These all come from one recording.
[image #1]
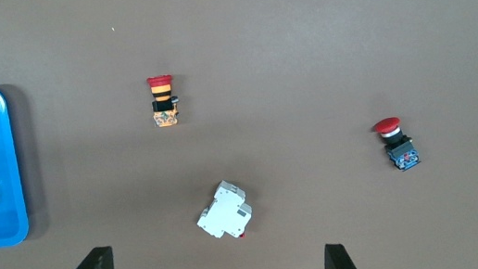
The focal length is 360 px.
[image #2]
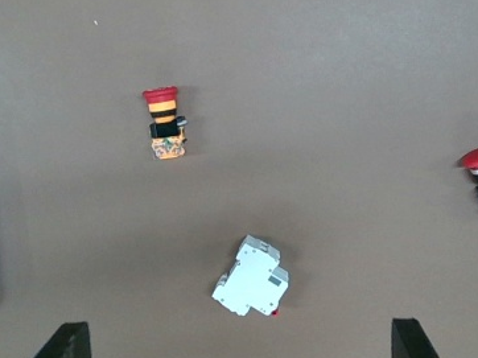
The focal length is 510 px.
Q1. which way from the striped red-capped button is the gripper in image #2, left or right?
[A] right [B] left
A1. [A] right

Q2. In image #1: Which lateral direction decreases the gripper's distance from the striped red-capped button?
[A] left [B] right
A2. [B] right

